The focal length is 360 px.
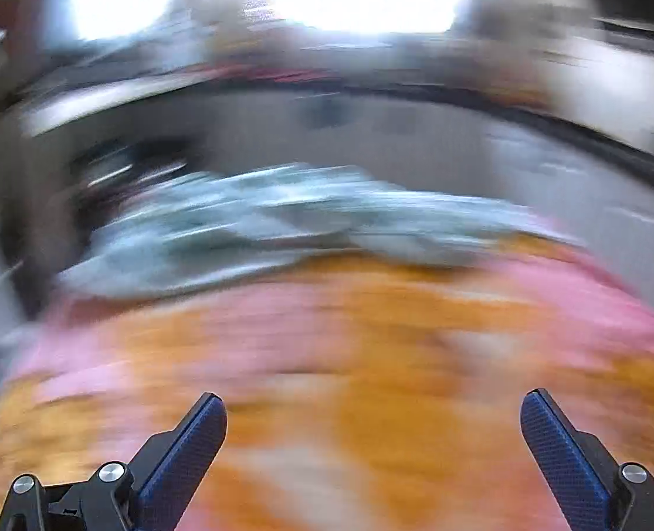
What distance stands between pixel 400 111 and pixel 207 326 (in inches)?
57.46

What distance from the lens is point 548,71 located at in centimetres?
165.6

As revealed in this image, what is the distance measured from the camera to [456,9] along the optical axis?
5.505 ft

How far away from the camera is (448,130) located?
1.571 m

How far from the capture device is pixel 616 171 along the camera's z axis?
841mm

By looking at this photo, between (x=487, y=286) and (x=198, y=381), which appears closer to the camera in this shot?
(x=198, y=381)

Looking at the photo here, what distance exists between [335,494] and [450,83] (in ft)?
7.359

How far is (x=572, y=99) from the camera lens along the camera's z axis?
4.957 ft

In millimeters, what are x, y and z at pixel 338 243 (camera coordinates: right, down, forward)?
(13, -26, 431)

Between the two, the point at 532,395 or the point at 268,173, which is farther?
the point at 268,173

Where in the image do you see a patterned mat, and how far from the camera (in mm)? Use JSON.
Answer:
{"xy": [369, 397], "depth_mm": 252}

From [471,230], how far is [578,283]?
0.176m

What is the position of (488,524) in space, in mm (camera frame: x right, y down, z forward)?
(95, 157, 162)

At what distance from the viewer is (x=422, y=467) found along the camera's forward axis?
0.202 metres

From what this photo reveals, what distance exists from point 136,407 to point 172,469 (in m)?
0.195

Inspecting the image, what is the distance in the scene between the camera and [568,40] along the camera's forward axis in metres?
1.430

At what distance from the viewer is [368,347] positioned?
0.978 ft

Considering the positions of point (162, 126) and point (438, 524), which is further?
point (162, 126)
